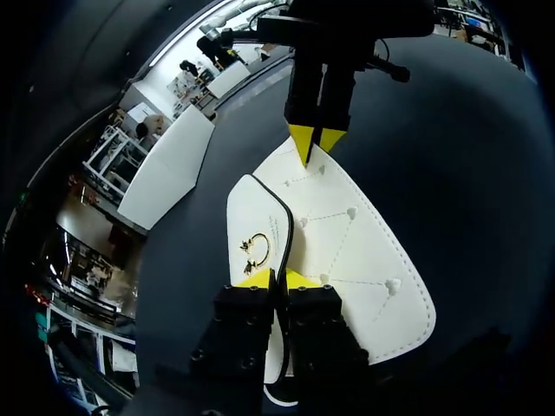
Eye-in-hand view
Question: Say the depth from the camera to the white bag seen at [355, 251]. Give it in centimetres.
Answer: 9.5 centimetres

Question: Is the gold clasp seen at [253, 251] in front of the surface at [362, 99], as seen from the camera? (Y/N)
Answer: Y

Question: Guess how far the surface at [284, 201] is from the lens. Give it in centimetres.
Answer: 16.0 centimetres

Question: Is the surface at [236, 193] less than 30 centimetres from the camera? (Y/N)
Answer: Y

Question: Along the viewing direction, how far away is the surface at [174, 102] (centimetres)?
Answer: 397.2 centimetres

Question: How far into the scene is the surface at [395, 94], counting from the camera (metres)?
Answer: 0.217 metres

